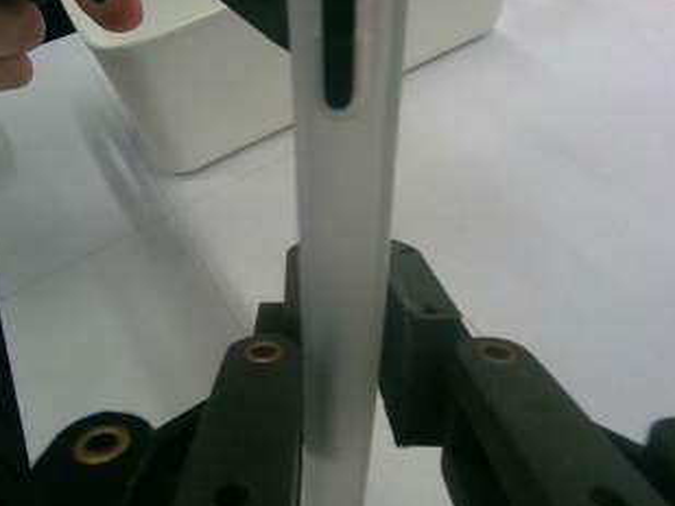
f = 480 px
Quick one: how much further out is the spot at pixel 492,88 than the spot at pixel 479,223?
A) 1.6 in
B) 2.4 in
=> B
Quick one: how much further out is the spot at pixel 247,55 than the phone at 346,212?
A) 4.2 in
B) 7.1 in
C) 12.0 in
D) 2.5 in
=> B
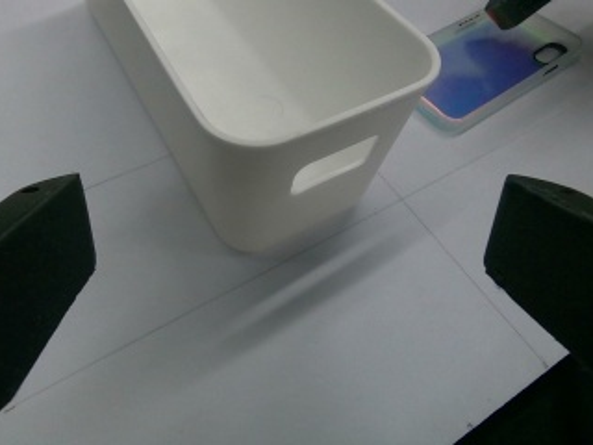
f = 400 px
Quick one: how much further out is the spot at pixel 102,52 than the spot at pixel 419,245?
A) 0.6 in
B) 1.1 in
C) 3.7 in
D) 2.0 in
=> D
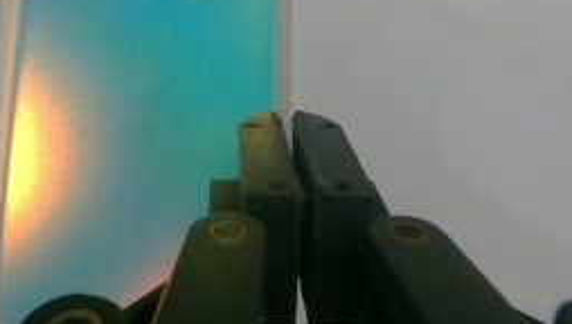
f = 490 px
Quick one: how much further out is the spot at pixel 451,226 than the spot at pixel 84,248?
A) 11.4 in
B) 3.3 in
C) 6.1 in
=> B
